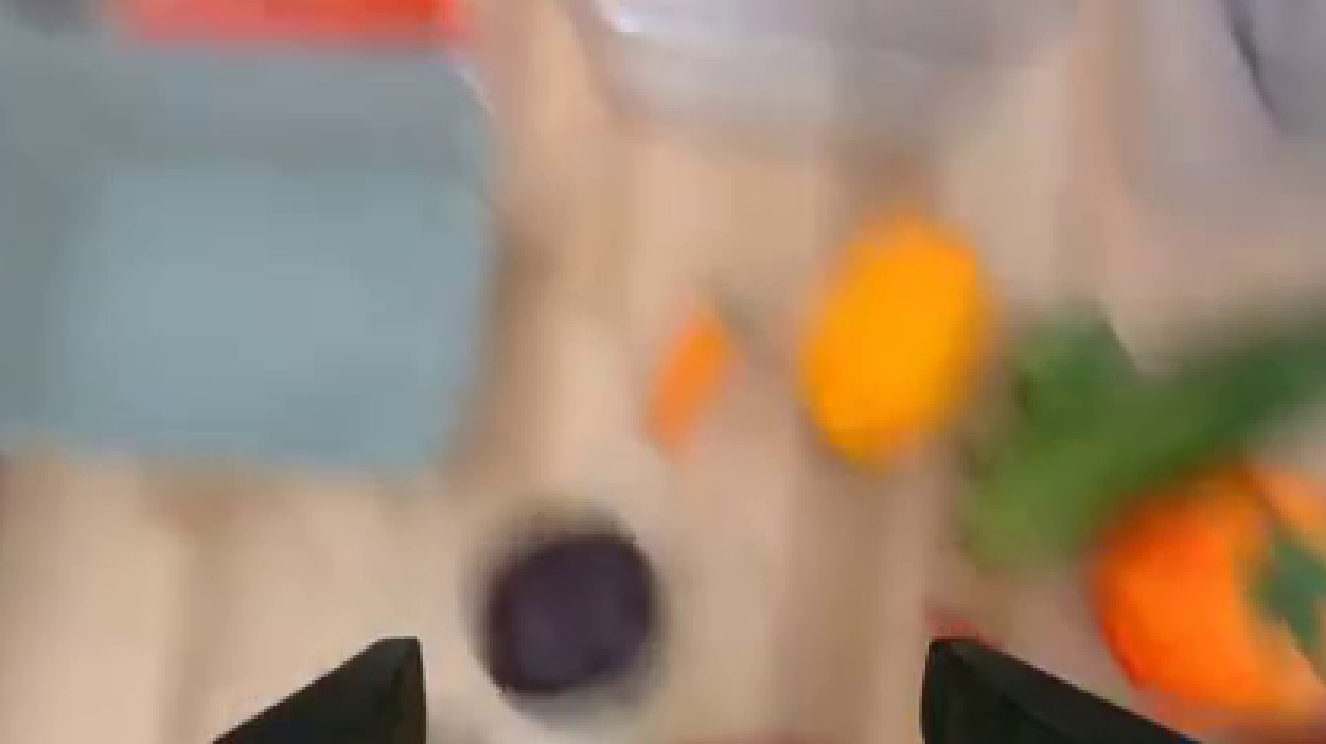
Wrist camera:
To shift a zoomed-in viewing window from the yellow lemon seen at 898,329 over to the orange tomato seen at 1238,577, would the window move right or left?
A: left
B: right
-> B
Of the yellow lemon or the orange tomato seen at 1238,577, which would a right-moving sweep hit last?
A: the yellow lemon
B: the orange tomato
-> B
